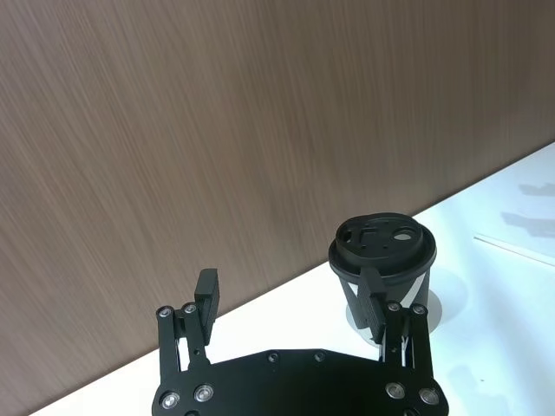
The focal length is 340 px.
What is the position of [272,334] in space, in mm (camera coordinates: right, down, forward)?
(-4, 137, 373)

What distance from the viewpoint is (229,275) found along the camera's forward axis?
0.408 meters

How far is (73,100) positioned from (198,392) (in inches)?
11.10

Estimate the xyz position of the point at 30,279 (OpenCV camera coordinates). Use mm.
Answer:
(-234, 66, 321)

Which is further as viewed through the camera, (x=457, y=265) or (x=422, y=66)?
(x=422, y=66)

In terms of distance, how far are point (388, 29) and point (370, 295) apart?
36.2cm

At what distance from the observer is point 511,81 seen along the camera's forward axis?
0.513 meters

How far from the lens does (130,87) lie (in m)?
0.308

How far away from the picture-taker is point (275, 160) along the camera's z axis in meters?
0.391

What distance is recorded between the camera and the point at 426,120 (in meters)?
0.467

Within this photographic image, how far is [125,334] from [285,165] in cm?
26.2

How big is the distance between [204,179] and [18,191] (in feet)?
0.539

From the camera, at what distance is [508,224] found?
0.432 m

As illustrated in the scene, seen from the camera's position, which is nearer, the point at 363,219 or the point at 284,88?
the point at 363,219

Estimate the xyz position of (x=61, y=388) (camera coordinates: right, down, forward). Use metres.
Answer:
(-0.232, 0.192, 0.363)

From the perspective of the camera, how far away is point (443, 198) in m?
0.529

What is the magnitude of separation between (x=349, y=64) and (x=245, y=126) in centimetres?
14.4

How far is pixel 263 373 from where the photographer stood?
11.7 cm

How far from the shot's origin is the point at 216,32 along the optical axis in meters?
0.325

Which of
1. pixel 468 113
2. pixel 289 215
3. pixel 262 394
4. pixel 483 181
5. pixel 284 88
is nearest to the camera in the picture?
pixel 262 394

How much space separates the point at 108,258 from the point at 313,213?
9.42 inches

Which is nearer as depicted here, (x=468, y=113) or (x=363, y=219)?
(x=363, y=219)

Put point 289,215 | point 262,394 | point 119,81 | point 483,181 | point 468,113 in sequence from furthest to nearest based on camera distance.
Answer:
point 483,181 → point 468,113 → point 289,215 → point 119,81 → point 262,394
